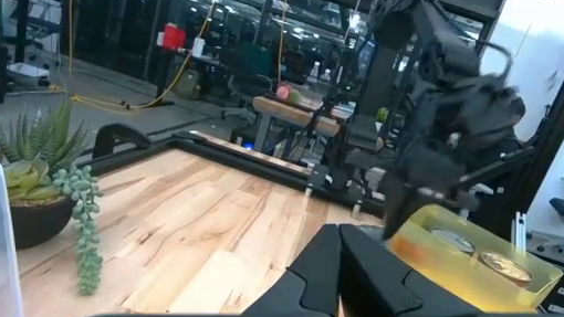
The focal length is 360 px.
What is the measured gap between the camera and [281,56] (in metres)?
4.729

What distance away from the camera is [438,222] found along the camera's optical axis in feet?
2.291

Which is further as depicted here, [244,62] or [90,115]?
[244,62]

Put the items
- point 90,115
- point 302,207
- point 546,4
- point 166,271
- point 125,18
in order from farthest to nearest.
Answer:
point 125,18
point 546,4
point 90,115
point 302,207
point 166,271

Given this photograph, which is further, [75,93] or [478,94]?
[75,93]

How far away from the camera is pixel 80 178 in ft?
1.292

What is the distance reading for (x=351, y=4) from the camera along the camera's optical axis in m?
4.482

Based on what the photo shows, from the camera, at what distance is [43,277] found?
34.7cm

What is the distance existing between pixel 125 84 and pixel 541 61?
18.140ft

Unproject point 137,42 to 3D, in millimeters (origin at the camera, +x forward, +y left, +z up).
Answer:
(5093, 1958, 1582)

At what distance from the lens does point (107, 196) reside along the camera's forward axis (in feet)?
1.727

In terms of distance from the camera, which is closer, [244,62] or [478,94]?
[478,94]

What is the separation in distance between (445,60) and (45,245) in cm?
52.4

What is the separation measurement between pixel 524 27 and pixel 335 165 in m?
4.699

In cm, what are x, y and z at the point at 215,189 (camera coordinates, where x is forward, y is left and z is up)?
(65.5, 11.9, -5.6)

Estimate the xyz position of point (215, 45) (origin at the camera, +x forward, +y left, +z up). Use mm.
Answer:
(4771, 856, 1459)

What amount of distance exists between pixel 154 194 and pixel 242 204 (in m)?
0.144

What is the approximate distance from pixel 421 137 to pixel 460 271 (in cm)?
23.2

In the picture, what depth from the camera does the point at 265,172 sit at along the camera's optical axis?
798 mm

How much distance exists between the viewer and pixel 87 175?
1.352 ft

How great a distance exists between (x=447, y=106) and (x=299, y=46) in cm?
444.2

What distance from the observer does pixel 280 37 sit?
466.6 cm

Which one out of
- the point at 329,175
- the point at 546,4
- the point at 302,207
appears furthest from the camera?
the point at 546,4
